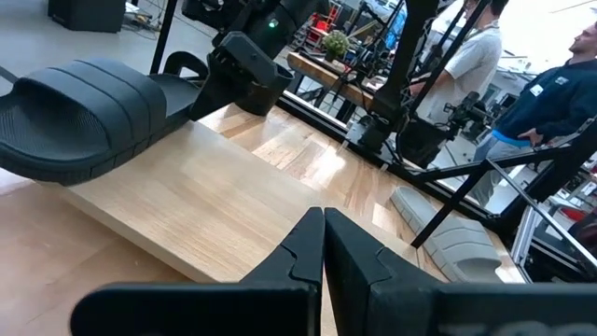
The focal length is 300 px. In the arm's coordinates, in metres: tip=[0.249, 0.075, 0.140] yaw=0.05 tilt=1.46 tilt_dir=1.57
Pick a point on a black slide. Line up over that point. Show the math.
Black slide: at (84, 103)
Going straight down, the gripper lands: below the image
Offset right in the image: about -0.163 m
Offset up in the image: about 0.138 m
Image right, in the arm's axes = (cos(yaw), sin(yaw)) = (cos(0.05), sin(0.05)) = (0.999, 0.050)
Image up, in the arm's axes = (-sin(yaw), cos(yaw)) = (-0.050, 0.999)
Move = offset right * image right + offset up * image up = -0.163 * (0.999, 0.050) + 0.138 * (-0.050, 0.999) = (-0.170, 0.130) m
Goal = tip + move = (0.249, 0.075) + (-0.170, 0.130) = (0.079, 0.205) m
Distance to move = sqrt((-0.170)^2 + 0.130^2) = 0.214 m
Lined up already (within 0.02 m)? 0.214 >= 0.02, so no
